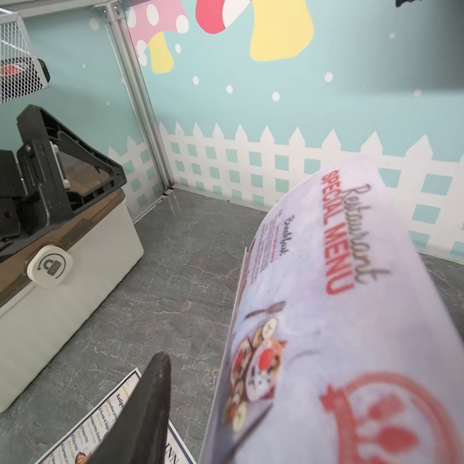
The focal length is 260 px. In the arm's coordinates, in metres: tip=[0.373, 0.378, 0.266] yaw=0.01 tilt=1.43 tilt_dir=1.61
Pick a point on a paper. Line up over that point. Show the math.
Paper: pixel (74, 448)
Where the gripper would land: below the image
Gap right in the image ~ -0.213 m
Gap up in the image ~ 0.059 m
Image right, in the arm's axes = (cos(yaw), sin(yaw)) = (cos(0.01), sin(0.01)) = (1.000, 0.010)
Image up, in the arm's axes = (-sin(yaw), cos(yaw)) = (-0.010, 1.000)
Move = gap right * image right + gap up * image up = -0.213 * (1.000, 0.010) + 0.059 * (-0.010, 1.000) = (-0.214, 0.057) m
Goal = tip + move = (0.373, 0.378) + (-0.214, 0.057) = (0.159, 0.435) m
Length of the move = sqrt((-0.214)**2 + 0.057**2) = 0.221 m
Lined up before the move (within 0.02 m)? 0.221 >= 0.02, so no
